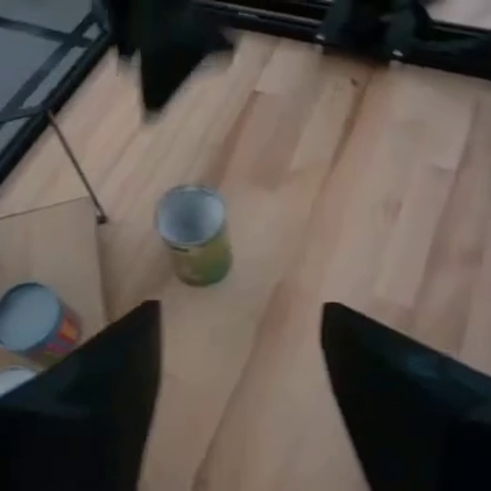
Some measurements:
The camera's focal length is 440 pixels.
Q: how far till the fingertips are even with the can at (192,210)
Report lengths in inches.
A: Roughly 12 inches.
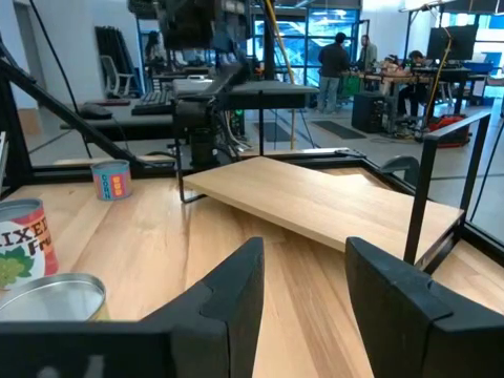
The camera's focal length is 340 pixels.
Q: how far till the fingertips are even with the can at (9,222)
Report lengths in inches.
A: Roughly 9 inches.
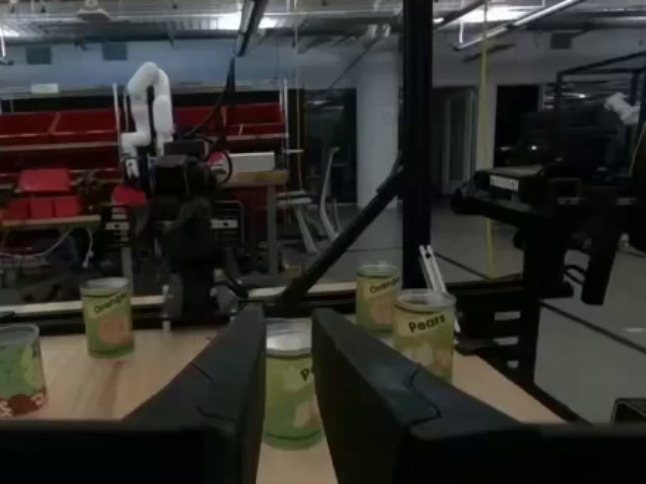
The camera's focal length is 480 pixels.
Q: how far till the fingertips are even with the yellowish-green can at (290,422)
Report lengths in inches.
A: Roughly 10 inches.
